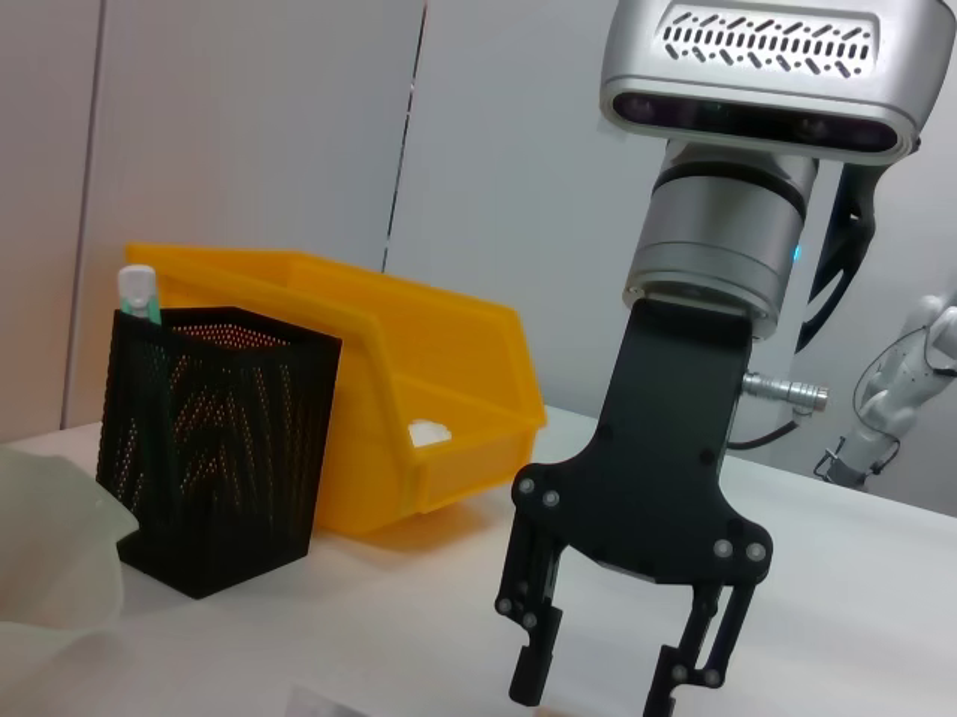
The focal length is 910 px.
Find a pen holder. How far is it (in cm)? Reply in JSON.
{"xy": [217, 410], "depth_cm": 37.0}
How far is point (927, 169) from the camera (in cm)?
225.1
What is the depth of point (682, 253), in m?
0.269
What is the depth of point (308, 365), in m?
0.403
